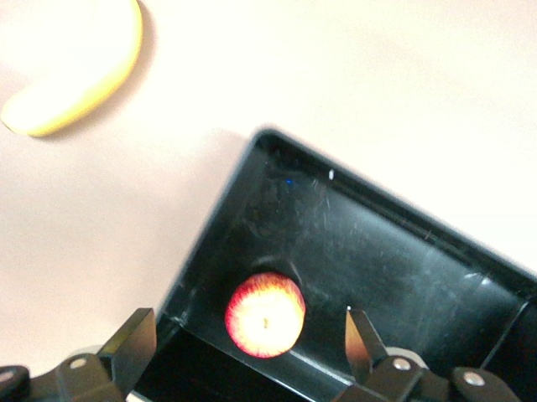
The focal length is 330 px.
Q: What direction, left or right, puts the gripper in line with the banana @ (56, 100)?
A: Left
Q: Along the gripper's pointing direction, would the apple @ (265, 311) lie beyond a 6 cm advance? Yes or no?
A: Yes
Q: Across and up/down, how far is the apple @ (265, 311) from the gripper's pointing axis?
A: Right: 0.5 cm, down: 3.9 cm
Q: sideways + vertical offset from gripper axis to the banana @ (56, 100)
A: Left: 21.3 cm, up: 15.5 cm
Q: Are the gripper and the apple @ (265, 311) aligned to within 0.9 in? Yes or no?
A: No
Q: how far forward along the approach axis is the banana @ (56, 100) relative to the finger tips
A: 18.4 cm
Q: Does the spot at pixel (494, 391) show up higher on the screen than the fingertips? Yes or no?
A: No
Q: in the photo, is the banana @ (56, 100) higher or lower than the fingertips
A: Higher
